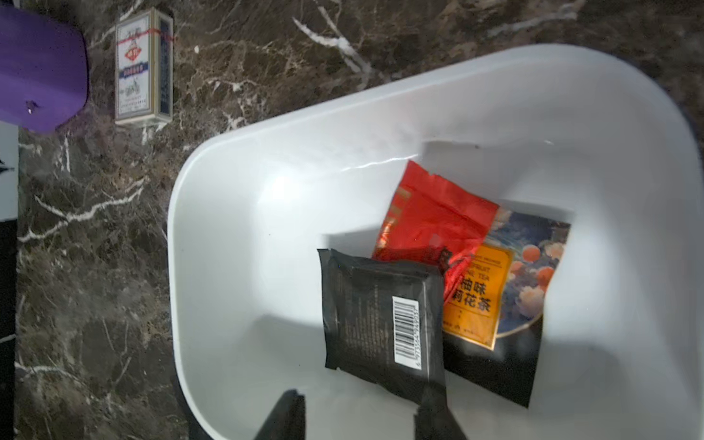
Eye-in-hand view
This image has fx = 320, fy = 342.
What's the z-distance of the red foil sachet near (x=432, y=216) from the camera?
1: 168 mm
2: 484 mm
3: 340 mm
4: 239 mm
1
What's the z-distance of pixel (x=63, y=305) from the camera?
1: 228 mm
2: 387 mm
2
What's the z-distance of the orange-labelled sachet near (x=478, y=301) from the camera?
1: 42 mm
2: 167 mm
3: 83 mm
2
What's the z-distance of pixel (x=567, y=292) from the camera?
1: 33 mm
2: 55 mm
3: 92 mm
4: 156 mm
4
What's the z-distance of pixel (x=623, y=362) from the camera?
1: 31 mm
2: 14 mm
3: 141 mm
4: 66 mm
3
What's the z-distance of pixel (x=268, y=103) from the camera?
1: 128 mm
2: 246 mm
2
